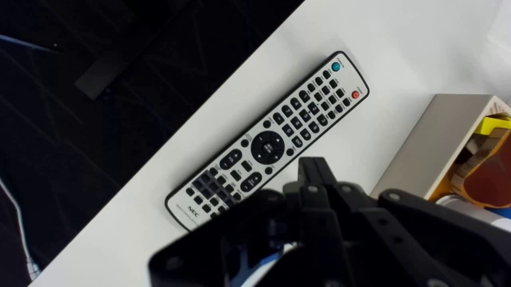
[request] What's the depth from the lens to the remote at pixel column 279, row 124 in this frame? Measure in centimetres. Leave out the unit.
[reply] 25.3
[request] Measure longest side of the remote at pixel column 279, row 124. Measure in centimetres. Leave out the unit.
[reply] 20.5
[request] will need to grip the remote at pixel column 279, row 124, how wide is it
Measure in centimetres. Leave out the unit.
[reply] 4.7
